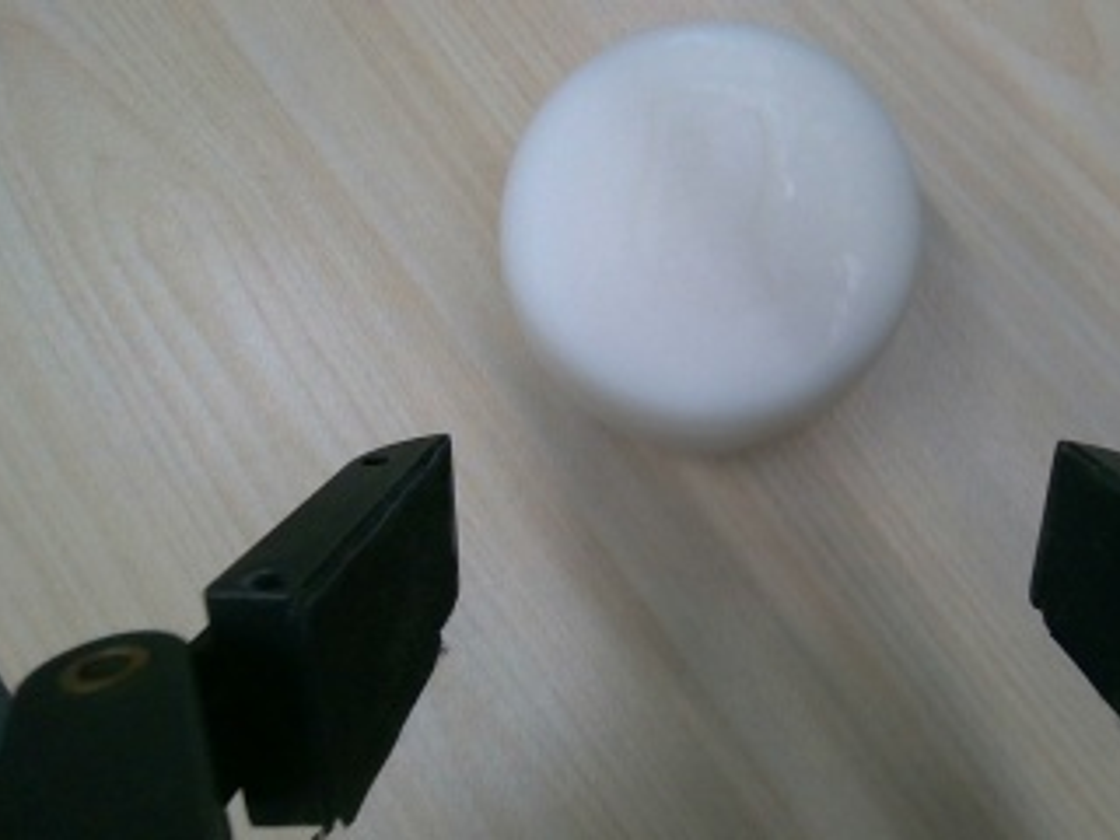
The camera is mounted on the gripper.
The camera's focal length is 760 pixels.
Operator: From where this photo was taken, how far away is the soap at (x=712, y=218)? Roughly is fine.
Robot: 11 centimetres.
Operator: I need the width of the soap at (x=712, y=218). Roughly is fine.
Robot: 6 centimetres.
